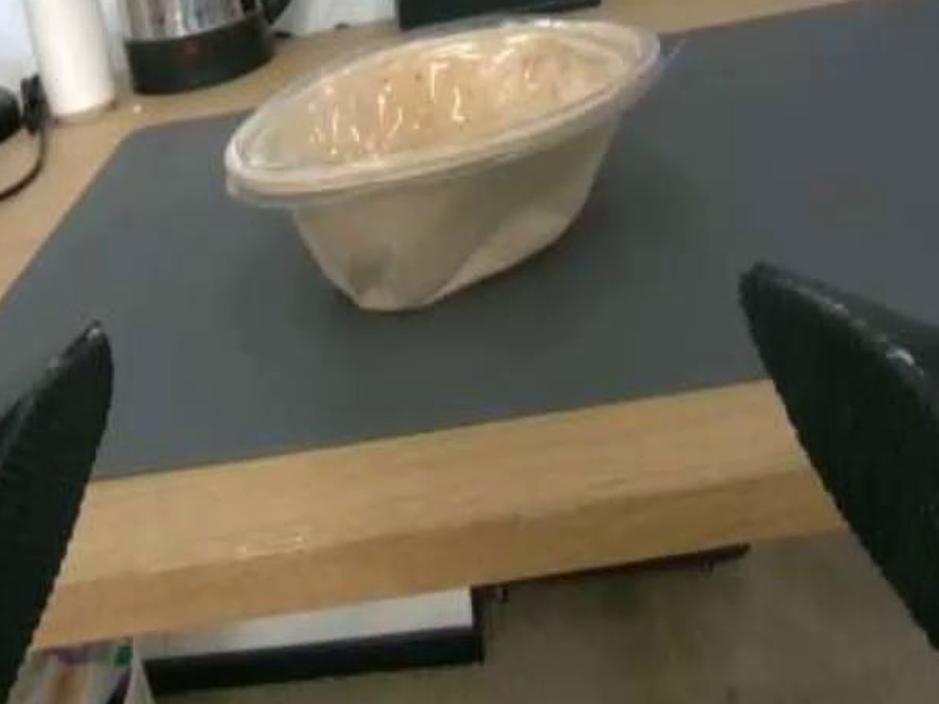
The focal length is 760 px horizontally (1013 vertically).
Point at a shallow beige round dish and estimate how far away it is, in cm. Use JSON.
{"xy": [430, 160], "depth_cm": 27.9}
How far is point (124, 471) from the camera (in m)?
0.288
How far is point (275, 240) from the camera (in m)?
0.430
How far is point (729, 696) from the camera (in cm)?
103.7
